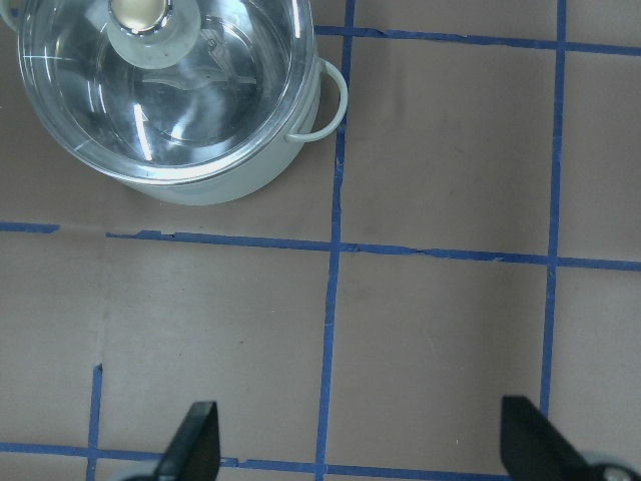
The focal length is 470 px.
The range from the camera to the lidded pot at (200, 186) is 396 millimeters.
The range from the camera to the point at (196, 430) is 126 millimeters.
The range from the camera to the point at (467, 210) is 507 millimeters.
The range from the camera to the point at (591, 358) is 502 millimeters.
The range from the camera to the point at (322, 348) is 503 millimeters.
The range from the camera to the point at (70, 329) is 504 millimeters.
